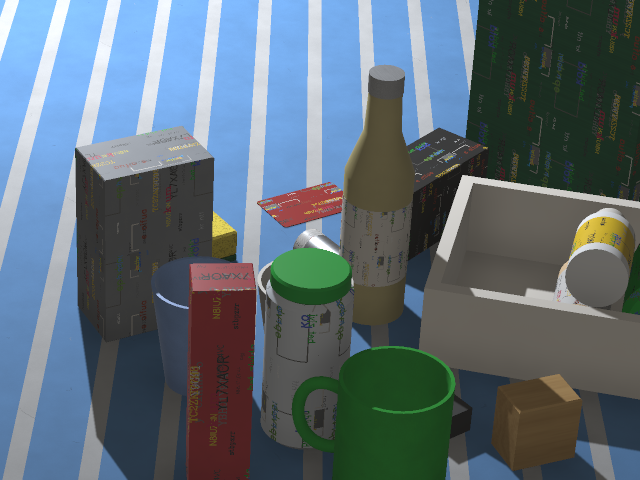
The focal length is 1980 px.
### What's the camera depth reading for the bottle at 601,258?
1.63 meters

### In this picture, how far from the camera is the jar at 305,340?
1.51 meters

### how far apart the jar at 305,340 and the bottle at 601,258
0.28 meters

